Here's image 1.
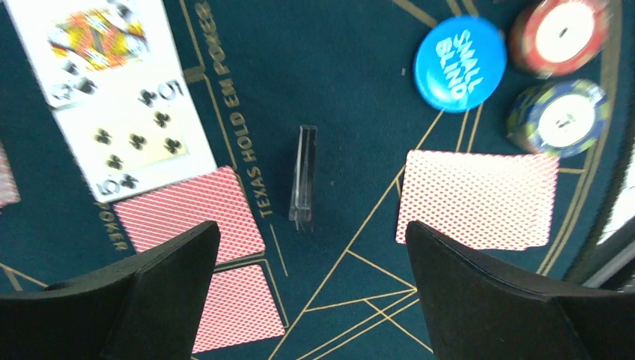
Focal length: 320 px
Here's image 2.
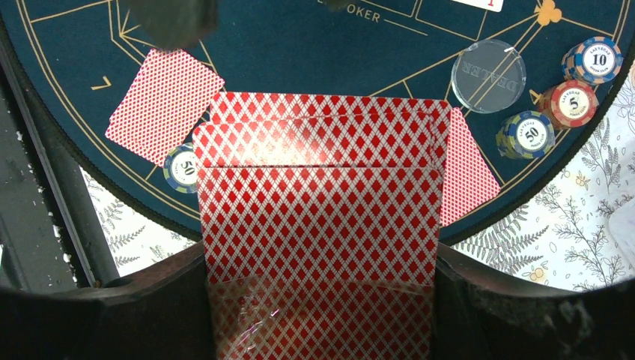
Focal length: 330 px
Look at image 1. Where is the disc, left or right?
right
